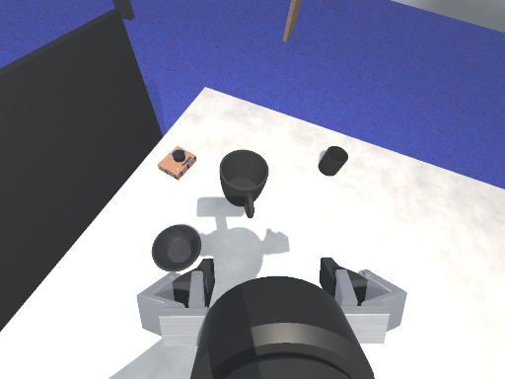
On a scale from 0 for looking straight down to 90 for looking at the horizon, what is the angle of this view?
31°
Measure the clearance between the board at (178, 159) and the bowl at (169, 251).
122 millimeters
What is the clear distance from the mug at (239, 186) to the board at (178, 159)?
94 millimeters
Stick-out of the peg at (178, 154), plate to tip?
14 millimeters
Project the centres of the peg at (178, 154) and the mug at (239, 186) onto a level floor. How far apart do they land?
165 millimeters
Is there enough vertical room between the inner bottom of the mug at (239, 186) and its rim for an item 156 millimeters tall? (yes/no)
no
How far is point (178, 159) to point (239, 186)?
152 millimeters
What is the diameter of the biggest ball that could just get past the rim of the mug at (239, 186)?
89 millimeters
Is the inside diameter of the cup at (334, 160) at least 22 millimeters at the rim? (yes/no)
yes
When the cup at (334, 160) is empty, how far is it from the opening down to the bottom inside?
55 millimeters
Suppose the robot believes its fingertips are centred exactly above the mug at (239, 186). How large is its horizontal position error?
219 millimeters
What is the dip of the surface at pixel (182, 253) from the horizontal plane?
0°
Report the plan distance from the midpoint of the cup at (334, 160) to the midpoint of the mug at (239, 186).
244 millimeters
